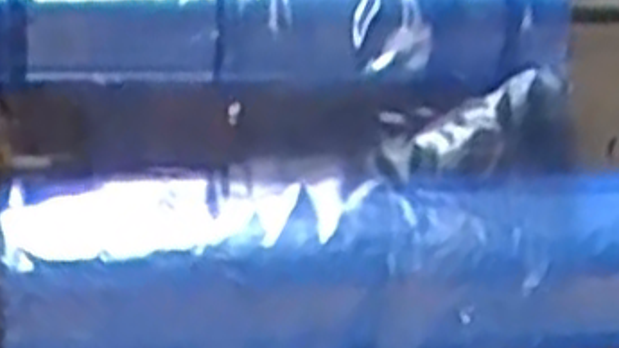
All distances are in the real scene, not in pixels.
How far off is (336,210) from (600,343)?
44.9 cm

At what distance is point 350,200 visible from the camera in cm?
181.6

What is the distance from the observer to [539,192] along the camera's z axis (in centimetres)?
201.1

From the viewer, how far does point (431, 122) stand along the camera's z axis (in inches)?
71.58

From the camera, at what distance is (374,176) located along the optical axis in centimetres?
180.9

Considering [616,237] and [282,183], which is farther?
[616,237]

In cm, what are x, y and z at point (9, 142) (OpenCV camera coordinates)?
(-52.2, -5.5, 211.3)

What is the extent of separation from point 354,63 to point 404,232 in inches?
10.29

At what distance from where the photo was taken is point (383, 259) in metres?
1.748

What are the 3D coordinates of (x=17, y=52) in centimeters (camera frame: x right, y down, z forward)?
(-40.9, -17.0, 170.0)

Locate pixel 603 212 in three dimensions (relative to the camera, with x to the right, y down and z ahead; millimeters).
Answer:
(452, 60, 1939)

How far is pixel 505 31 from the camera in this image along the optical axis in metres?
1.735

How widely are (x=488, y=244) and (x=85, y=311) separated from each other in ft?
1.998

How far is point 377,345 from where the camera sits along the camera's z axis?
5.919 ft

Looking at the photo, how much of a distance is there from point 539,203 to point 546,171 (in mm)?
69

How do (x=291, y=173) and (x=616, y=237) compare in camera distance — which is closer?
(x=291, y=173)

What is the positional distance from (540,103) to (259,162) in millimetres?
445

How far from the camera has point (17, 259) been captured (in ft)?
5.491

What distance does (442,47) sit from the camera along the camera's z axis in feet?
5.978

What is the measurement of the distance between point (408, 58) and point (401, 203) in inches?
8.44
